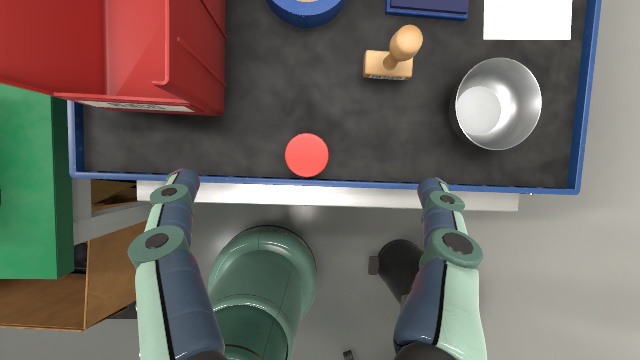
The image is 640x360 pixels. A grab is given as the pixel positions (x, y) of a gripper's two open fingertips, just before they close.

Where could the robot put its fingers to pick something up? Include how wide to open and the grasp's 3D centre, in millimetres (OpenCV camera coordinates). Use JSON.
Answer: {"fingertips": [[277, 151], [335, 159]], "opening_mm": 77, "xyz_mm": [-17, -32, 297]}

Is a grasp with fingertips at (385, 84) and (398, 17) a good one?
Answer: Yes

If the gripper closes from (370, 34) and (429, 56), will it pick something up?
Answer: Yes

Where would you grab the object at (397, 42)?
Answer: [[388, 22], [411, 80]]

